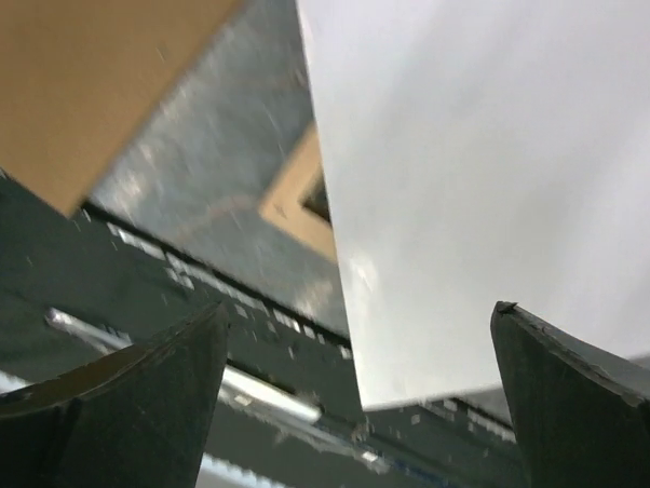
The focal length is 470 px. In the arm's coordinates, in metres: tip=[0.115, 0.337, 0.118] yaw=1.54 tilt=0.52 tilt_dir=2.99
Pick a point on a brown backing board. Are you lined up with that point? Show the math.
Brown backing board: at (44, 76)
Where the gripper would land: (348, 218)
Offset right in the picture ≈ -0.140 m
Offset up in the picture ≈ 0.072 m
Picture right, in the arm's axes = (cos(yaw), sin(yaw)) = (cos(1.54), sin(1.54)) = (0.031, 1.000)
Picture up, in the arm's axes = (-sin(yaw), cos(yaw)) = (-1.000, 0.031)
Move = offset right * picture right + offset up * picture up = -0.140 * (0.031, 1.000) + 0.072 * (-1.000, 0.031) = (-0.076, -0.138) m
Goal = tip + move = (0.115, 0.337) + (-0.076, -0.138) = (0.039, 0.199) m
Length of the move = sqrt((-0.076)^2 + (-0.138)^2) = 0.158 m
Lined up (within 0.02 m)? 0.158 >= 0.02, so no
